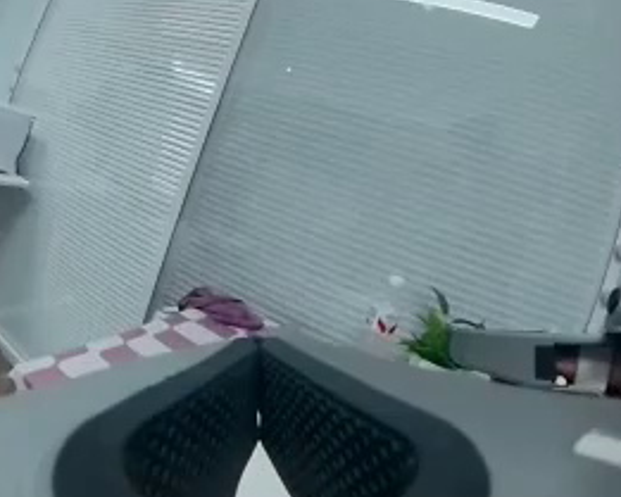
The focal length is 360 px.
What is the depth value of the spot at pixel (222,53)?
94.2 centimeters
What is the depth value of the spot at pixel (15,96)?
119.8 centimeters
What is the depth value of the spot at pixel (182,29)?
97.2 centimeters
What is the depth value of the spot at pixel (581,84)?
73.6 centimeters
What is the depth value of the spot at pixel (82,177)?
109.9 centimeters
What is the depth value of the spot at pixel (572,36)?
72.6 centimeters
